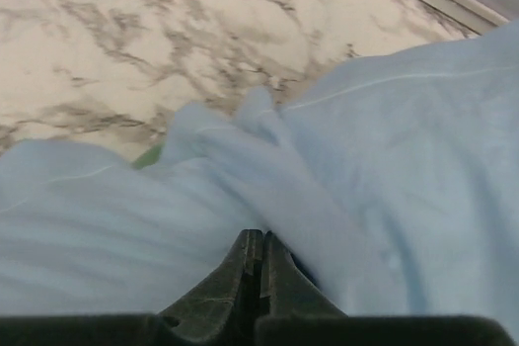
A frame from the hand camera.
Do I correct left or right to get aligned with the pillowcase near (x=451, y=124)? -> With respect to the fingers, the pillowcase near (x=451, y=124) is located on the right.
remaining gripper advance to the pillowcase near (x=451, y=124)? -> Projected onto the approach axis, the distance from the fingertips to the pillowcase near (x=451, y=124) comes to 5.4 centimeters.
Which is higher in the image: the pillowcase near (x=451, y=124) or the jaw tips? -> In the image, the pillowcase near (x=451, y=124) appears higher than the jaw tips.
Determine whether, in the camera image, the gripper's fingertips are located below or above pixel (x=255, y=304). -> The gripper's fingertips appear above pixel (x=255, y=304) in the camera image.
